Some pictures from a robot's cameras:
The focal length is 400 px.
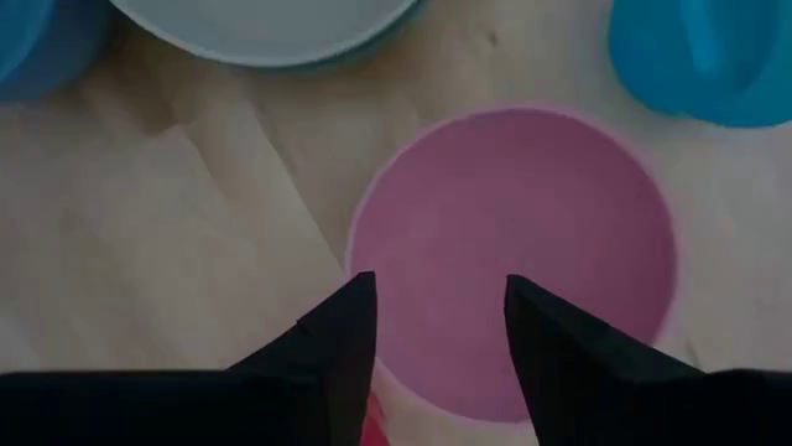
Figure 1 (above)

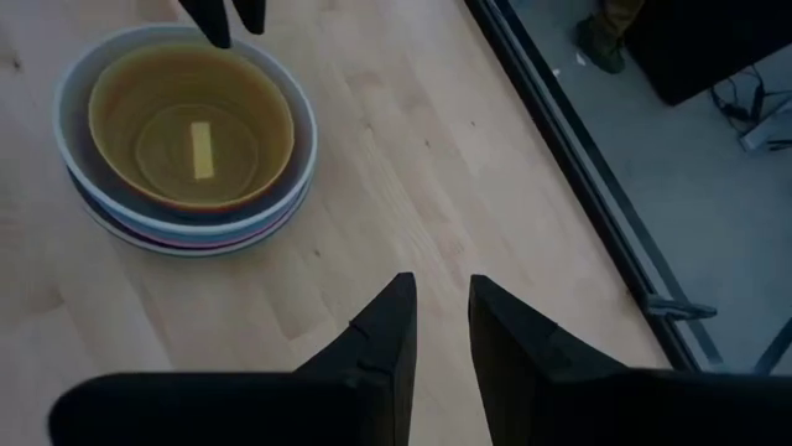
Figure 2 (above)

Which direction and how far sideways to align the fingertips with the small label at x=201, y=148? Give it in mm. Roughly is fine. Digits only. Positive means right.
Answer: -163
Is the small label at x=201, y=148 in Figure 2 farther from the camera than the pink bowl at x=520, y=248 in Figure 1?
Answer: Yes.
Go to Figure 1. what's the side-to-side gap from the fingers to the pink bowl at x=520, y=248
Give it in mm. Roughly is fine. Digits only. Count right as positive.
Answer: +62
